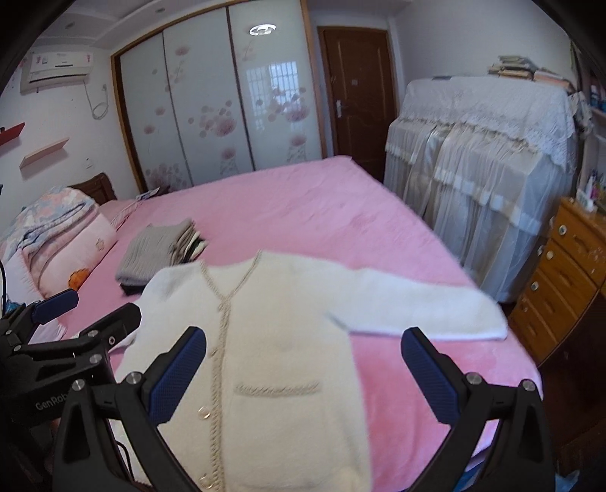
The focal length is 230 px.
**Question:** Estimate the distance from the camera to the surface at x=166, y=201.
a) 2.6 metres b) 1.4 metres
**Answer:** b)

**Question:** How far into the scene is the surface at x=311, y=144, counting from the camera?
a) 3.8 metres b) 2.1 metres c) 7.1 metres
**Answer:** b)

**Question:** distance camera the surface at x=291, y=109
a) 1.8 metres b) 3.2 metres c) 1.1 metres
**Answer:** a)

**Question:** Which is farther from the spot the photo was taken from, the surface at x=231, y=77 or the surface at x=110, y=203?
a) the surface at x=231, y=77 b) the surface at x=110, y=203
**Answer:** a)

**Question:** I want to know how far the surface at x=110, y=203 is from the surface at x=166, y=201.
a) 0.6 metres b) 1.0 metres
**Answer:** a)

